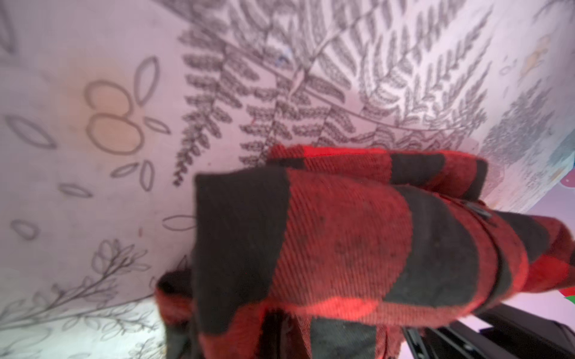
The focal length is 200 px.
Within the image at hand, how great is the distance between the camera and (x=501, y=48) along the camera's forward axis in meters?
0.08

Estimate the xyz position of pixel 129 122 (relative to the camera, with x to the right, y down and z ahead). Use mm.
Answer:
(-31, -12, 41)

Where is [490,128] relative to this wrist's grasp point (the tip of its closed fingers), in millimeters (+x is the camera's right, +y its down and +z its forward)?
(129, -83, 29)

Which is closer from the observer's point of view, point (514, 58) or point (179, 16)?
point (179, 16)

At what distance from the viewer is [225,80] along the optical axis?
0.04m

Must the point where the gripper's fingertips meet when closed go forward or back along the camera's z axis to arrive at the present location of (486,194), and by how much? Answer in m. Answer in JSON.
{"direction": "forward", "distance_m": 0.110}

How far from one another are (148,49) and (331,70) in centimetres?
4.3

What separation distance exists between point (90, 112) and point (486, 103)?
15.8 centimetres

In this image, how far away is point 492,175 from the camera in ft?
0.58

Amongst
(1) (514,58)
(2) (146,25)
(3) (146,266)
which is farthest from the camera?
(1) (514,58)

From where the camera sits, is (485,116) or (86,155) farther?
(485,116)

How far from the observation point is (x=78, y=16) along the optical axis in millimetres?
31

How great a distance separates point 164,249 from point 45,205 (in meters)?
0.03

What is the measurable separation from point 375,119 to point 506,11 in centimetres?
6.2

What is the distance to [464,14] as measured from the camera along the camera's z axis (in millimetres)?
66

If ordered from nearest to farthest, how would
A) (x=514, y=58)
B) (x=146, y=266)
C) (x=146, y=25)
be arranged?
(x=146, y=25) < (x=146, y=266) < (x=514, y=58)

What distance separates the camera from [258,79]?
48 millimetres

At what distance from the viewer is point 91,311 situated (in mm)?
60

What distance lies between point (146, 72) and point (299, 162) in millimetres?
42

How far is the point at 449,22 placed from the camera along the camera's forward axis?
6.5 cm

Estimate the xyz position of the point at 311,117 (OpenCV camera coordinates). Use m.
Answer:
(0.009, -0.018, 0.060)

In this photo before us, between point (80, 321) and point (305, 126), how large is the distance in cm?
8.8

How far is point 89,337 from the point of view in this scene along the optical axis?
0.07m

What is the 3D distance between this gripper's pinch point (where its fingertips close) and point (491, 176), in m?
0.21

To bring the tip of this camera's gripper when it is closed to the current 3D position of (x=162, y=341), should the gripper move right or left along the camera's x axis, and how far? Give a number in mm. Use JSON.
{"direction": "left", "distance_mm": 49}

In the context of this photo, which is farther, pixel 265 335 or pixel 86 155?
pixel 265 335

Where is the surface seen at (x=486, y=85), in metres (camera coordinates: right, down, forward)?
(0.096, -0.044, 0.094)
